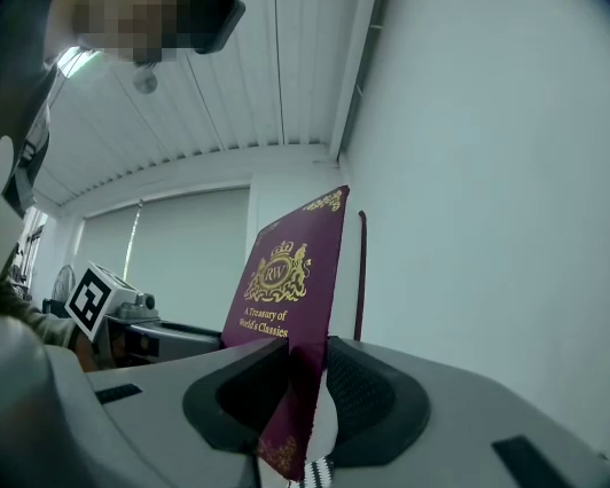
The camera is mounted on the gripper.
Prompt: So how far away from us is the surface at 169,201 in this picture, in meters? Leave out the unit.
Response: 1.82

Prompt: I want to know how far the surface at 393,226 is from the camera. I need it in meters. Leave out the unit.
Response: 0.99

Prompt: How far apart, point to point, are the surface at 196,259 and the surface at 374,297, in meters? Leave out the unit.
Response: 1.72

